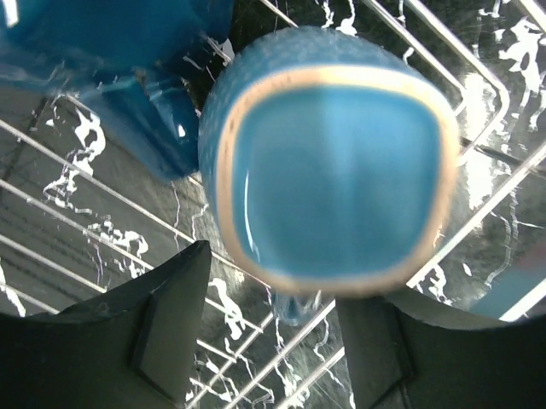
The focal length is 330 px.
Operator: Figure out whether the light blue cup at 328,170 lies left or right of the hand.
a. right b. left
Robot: a. right
